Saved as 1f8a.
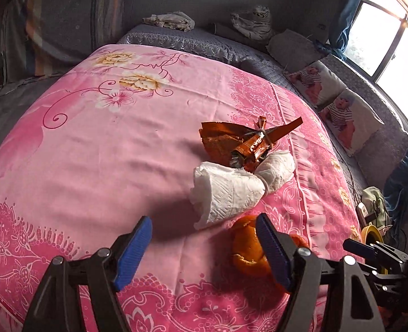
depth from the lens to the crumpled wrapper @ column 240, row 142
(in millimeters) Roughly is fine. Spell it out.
Two hundred seventeen millimetres

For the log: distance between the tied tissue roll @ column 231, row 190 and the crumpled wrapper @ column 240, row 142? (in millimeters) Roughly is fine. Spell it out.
Eighty-six millimetres

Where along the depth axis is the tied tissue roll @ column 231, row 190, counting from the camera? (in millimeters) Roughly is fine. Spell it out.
One hundred fifty-two millimetres

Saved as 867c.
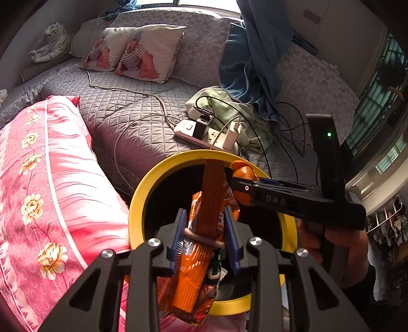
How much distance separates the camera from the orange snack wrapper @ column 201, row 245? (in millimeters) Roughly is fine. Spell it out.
One hundred one millimetres

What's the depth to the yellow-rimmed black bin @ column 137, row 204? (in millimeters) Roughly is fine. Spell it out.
One hundred ninety-three millimetres

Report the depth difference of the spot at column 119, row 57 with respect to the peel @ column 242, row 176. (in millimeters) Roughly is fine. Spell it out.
Four hundred eighty-three millimetres

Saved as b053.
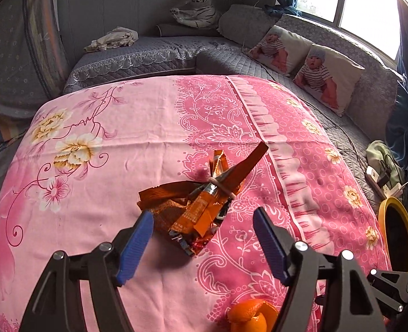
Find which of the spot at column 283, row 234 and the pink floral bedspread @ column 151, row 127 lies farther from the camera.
The pink floral bedspread @ column 151, row 127

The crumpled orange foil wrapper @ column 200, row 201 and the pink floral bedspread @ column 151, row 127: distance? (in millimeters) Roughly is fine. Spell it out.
One hundred sixty-six millimetres

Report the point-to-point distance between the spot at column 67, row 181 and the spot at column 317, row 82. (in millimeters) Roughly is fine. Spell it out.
One thousand one hundred forty millimetres

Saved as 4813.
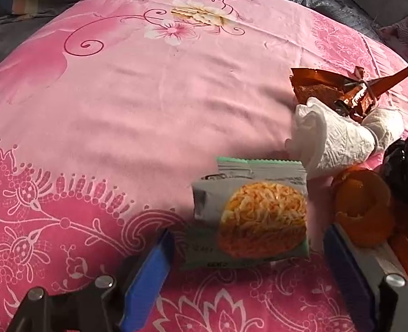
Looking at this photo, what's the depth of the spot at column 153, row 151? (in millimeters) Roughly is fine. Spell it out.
One hundred eighty millimetres

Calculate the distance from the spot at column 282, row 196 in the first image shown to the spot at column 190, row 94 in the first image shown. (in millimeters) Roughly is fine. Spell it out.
Two hundred thirty-three millimetres

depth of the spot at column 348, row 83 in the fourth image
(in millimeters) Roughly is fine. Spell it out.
Two hundred thirty-six millimetres

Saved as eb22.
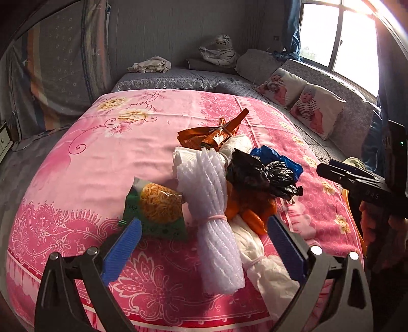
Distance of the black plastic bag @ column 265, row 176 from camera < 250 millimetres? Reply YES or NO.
YES

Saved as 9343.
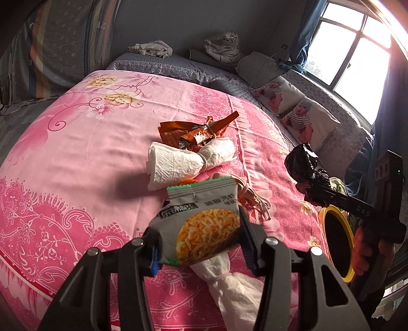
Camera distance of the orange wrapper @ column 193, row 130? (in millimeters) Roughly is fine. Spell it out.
Two hundred sixty-seven millimetres

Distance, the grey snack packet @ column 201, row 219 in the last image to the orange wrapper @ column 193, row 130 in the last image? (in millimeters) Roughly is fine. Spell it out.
Two hundred three millimetres

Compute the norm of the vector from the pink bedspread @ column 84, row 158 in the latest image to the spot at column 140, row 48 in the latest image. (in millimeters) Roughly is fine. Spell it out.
One thousand six hundred ninety-nine millimetres

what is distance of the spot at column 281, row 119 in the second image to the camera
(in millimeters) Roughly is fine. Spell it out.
Five hundred seventy-four millimetres

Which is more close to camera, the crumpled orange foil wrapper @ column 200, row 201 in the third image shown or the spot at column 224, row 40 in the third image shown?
The crumpled orange foil wrapper @ column 200, row 201 in the third image shown

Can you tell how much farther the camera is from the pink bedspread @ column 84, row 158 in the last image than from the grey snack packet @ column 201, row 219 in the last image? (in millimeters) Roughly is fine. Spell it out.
Ninety-five millimetres

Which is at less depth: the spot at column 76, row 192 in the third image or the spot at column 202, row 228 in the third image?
The spot at column 202, row 228 in the third image

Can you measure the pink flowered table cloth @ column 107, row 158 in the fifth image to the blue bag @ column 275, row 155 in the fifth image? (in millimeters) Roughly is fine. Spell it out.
Three hundred six millimetres

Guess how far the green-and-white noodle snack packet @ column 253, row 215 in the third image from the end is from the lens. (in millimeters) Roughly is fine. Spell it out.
One hundred nine millimetres

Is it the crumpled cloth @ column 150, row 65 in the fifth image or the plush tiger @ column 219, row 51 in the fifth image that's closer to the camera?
The crumpled cloth

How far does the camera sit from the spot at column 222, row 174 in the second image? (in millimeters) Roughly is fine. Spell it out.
One hundred four millimetres

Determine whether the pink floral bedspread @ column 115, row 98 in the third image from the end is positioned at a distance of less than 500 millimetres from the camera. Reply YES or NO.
YES

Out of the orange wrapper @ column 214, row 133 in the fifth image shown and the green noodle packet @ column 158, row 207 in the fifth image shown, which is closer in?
The green noodle packet

